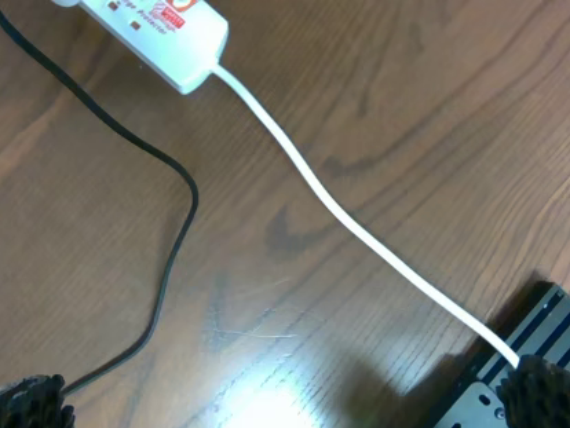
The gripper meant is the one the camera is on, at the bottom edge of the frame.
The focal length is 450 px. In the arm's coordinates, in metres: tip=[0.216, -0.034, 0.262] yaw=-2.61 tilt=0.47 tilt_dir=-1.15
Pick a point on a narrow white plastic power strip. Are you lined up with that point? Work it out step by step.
Narrow white plastic power strip: at (222, 73)
Going straight down, the gripper lands at: (254, 302)
Gap right in the picture: about -0.028 m
Gap up in the picture: about 0.182 m
Picture right, in the arm's axes = (cos(yaw), sin(yaw)) = (cos(-2.61), sin(-2.61)) = (-0.862, -0.507)
Picture up, in the arm's axes = (-sin(yaw), cos(yaw)) = (0.507, -0.862)
Move = gap right * picture right + gap up * picture up = -0.028 * (-0.862, -0.507) + 0.182 * (0.507, -0.862) = (0.116, -0.143) m
New position = tip + move = (0.216, -0.034) + (0.116, -0.143) = (0.332, -0.177) m
Length of the move = sqrt(0.116^2 + (-0.143)^2) = 0.184 m
Lined up (within 0.02 m)? 0.184 >= 0.02, so no
